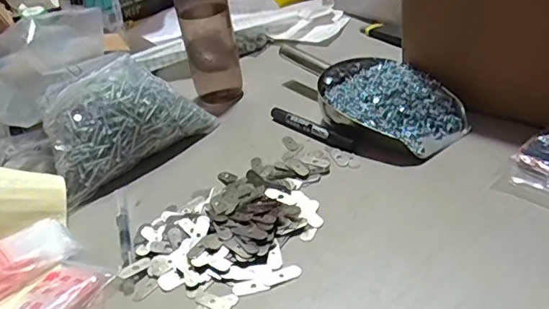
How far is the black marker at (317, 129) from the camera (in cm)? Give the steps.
Edge pixels: (271, 111), (354, 148)
Physical size parallel to the image plane ≈ 10.9 cm
Apparent size = √((354 - 271)² + (148 - 111)²) = 91 px
Focal length ≈ 520 px
Distance from the camera = focal length × physical size / apparent size = 520 × 10.9 / 91 = 62.3 cm
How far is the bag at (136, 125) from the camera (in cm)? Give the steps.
Edge pixels: (67, 202), (217, 118)
Physical size parallel to the image plane ≈ 20.3 cm
Apparent size = √((217 - 67)² + (202 - 118)²) = 172 px
Distance from the camera = focal length × physical size / apparent size = 520 × 20.3 / 172 = 61.4 cm
